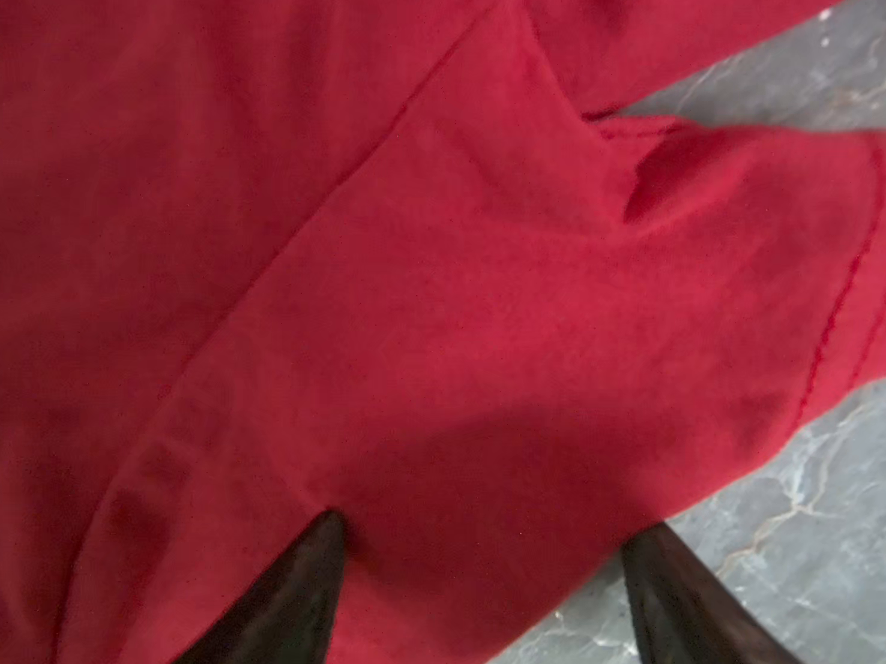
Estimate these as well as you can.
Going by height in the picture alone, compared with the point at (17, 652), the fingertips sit higher.
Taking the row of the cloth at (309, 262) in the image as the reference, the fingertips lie below it.
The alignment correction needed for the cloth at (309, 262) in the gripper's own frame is 1 in left and 2 in up.
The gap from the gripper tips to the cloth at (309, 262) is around 3 in.
